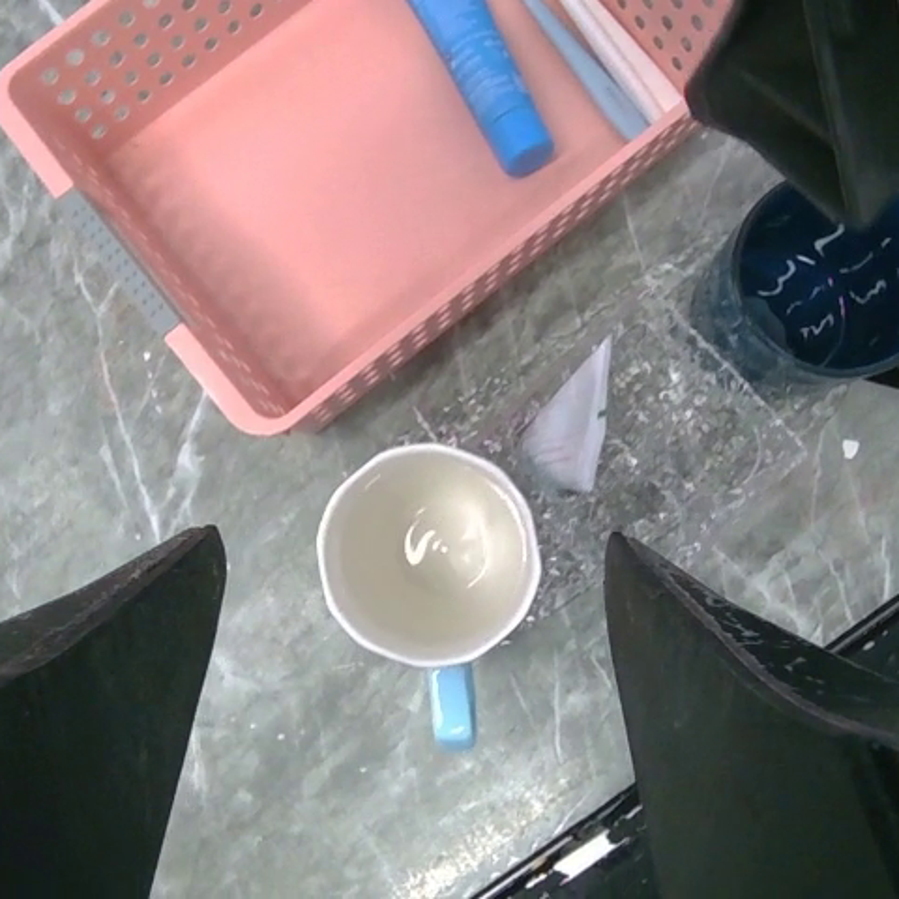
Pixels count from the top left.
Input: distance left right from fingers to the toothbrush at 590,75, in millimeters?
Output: For the toothbrush at 590,75: 79 mm to the right.
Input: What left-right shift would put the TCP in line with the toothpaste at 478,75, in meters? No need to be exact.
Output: Probably 0.02 m to the right.
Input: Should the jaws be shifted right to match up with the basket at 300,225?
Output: No.
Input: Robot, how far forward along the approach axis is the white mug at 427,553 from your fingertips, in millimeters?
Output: Roughly 106 mm ahead of the tips.
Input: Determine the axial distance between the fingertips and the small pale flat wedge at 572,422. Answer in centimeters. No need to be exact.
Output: Roughly 10 cm ahead of the tips.
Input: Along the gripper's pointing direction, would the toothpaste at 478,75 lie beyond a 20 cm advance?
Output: Yes.
